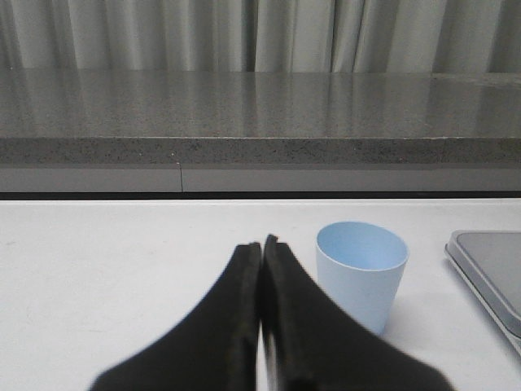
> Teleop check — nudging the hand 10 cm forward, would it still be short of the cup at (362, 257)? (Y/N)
Y
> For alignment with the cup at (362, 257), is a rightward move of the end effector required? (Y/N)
Y
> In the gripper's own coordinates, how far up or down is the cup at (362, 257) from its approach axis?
12.8 cm down
